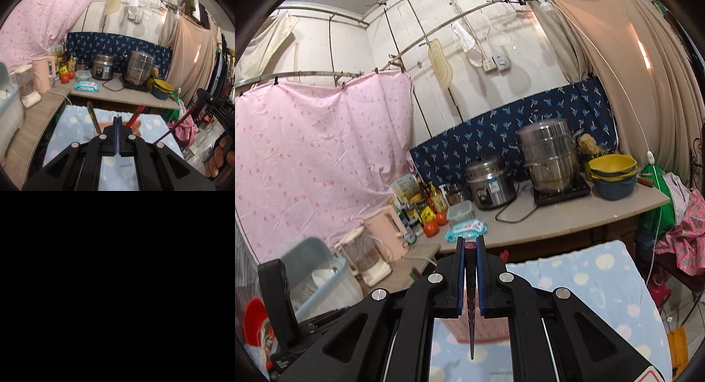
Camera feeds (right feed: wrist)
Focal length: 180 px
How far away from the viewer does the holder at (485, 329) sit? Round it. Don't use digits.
Thirty-one centimetres.
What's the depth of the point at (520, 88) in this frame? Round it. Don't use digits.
One hundred three centimetres.
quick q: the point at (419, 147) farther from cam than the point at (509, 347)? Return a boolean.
True
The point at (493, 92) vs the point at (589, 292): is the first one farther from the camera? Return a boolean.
True
